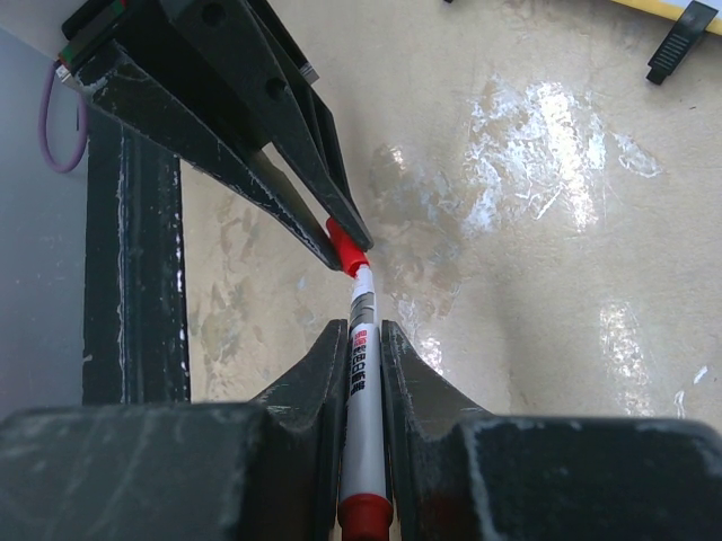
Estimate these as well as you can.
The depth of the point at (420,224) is 0.284 m.
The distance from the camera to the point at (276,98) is 0.168 m.
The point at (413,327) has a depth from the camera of 0.274 m.
